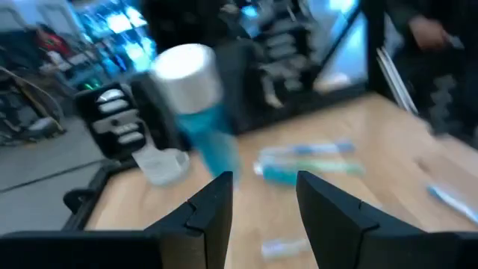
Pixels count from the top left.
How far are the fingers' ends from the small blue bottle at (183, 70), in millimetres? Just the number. 58
